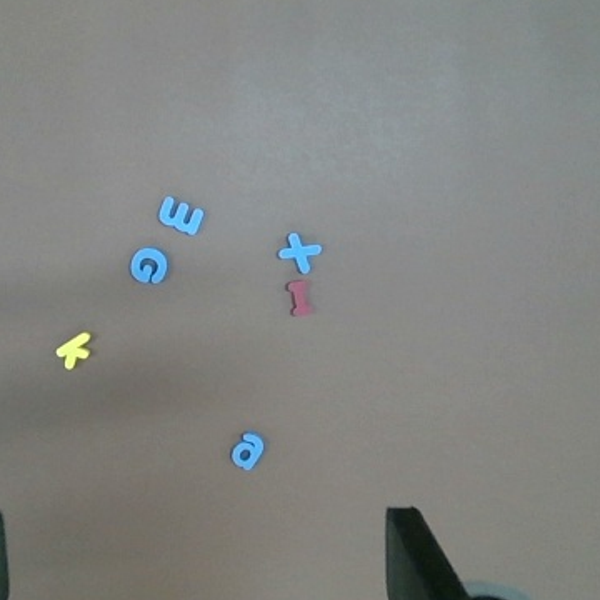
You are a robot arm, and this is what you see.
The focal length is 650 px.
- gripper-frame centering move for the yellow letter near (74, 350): Left: 13.5 centimetres, then down: 4.8 centimetres
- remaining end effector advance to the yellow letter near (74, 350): 41.6 centimetres
